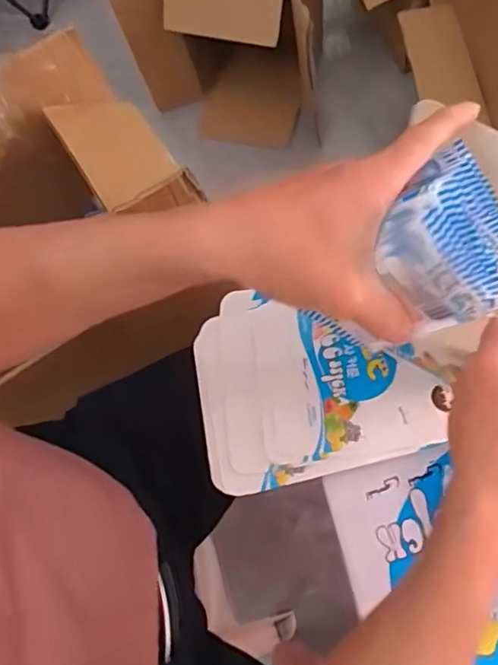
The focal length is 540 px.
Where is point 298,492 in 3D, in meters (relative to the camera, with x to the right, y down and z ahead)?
(0.104, 0.283, 1.026)

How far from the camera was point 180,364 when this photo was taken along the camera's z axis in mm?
611

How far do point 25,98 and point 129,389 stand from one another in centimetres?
38.5

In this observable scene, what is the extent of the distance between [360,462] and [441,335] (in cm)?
12.3

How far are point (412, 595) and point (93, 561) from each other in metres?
0.255

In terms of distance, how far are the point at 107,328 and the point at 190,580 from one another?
0.295 meters

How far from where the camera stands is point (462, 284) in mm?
273

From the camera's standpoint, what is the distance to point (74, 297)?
1.028 feet

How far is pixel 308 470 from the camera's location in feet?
1.453

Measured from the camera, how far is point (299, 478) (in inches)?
17.46

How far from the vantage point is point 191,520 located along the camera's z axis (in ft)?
2.012

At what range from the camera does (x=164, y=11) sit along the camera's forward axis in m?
1.052

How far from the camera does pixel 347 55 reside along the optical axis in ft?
5.006

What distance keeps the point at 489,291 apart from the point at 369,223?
0.077 meters

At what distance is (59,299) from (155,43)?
3.507 ft

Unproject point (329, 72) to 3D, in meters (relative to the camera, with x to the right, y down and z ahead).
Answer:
(0.261, -0.811, 1.588)

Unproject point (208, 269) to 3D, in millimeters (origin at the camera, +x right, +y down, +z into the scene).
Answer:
(-17, -35, 283)

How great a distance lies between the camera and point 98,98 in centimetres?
71.7
